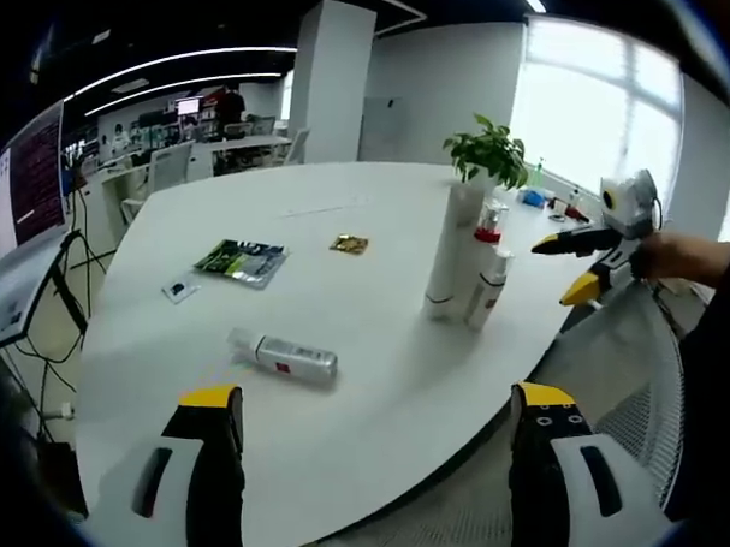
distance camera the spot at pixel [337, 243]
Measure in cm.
49.6 centimeters
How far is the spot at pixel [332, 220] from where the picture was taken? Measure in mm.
591 millimeters
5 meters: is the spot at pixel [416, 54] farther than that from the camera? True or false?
false
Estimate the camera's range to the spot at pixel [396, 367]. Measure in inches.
10.8 inches
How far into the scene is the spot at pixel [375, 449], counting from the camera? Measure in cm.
19.3 centimeters
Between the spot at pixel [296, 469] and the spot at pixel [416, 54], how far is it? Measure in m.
3.907 meters
